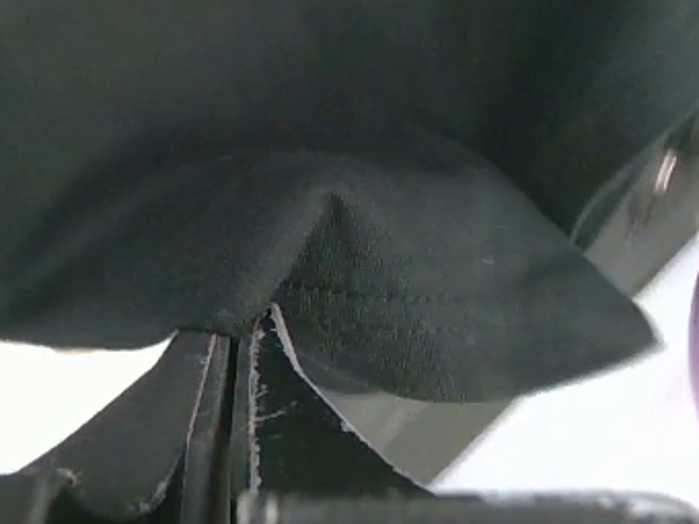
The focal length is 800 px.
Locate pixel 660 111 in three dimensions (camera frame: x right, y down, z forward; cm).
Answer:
(8.3, -4.0, 21.7)

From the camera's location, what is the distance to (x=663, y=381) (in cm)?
48.4

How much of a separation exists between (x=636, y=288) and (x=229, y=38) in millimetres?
280

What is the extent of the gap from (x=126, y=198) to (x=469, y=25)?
12.2 cm

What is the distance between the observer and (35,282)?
0.634 feet

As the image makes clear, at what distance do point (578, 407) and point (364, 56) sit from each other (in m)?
0.258

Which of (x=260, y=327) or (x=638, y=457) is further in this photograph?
(x=638, y=457)

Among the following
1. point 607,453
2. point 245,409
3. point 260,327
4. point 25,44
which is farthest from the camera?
point 607,453

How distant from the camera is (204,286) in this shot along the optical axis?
15.6cm

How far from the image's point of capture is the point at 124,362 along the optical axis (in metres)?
0.236

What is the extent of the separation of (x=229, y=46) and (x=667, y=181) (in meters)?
0.257

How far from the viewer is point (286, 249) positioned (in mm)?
173

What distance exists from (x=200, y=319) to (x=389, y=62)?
139 mm

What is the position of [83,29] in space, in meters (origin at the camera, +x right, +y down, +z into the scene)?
(-0.063, -0.055, 0.182)

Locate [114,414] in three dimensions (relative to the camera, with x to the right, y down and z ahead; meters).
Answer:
(-0.026, 0.017, 0.090)

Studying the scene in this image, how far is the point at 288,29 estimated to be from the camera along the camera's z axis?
21.7cm

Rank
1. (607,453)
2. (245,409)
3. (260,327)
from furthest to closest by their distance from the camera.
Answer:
(607,453), (260,327), (245,409)

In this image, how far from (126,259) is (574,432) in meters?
0.310

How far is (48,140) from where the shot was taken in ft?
0.612

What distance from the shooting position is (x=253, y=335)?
119 millimetres

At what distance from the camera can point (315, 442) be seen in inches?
3.28

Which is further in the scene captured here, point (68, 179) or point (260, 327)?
point (68, 179)

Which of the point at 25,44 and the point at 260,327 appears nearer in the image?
the point at 260,327
